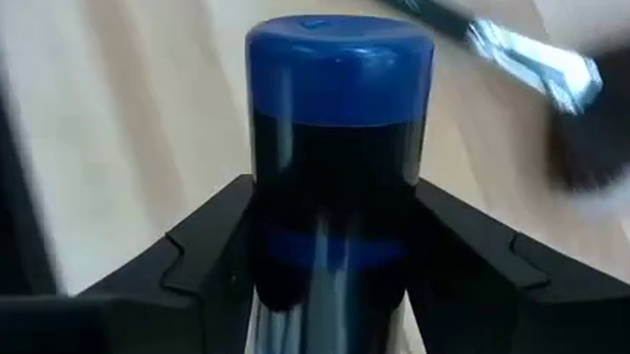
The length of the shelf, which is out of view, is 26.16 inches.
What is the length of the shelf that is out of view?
The shelf is 26.16 inches long.

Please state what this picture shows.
The picture shows a dark cylindrical object with a blue top between black gripper fingers, with a blurred brush at the upper right.

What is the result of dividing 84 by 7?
The result is 12.

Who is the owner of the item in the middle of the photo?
The photo cannot show that.

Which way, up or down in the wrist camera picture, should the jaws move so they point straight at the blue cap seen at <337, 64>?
Up.

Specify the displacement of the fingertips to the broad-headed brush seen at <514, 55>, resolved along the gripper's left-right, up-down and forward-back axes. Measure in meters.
0.075 m right / 0.014 m up / 0.084 m forward.

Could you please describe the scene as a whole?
Two black gripper fingers are positioned on either side of an upright, shiny cylindrical object with a blue top and a dark body. A blurred brush with a silvery metal band and dark bristles is at the upper right. The background is a pale, wood-like surface.

